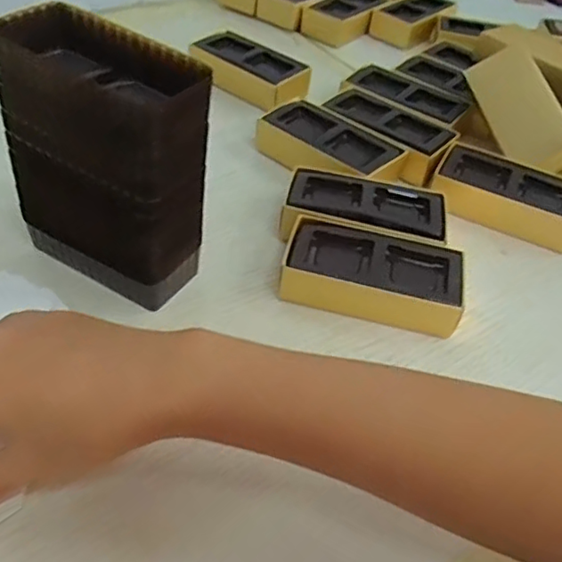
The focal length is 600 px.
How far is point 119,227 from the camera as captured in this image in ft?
1.115

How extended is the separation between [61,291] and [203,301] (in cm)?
9.4

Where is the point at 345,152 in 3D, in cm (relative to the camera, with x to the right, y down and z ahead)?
(5.4, -10.8, 50.3)

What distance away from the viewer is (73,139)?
0.318m

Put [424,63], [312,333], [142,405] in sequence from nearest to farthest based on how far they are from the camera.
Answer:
[142,405], [312,333], [424,63]

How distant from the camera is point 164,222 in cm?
33.8

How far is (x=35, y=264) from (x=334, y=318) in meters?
0.204

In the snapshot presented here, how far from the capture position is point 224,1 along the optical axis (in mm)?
722

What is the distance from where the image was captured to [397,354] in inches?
14.74

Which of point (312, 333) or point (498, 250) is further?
point (498, 250)

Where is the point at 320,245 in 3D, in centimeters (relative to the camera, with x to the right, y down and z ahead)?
(2.6, -2.4, 40.4)

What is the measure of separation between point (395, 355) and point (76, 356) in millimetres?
203

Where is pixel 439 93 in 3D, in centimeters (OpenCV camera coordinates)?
(14.9, -17.7, 56.4)

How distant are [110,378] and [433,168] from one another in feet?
1.079

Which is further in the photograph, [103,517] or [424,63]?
[424,63]

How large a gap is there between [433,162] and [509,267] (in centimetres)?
10.1

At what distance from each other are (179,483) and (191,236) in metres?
0.150

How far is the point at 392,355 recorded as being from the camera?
0.372 m

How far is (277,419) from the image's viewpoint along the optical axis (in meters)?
0.236

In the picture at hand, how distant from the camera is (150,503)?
293mm

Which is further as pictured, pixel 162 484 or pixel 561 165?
pixel 561 165

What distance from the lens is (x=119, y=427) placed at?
0.233m

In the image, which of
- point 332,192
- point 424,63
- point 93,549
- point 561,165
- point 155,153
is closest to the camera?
point 93,549
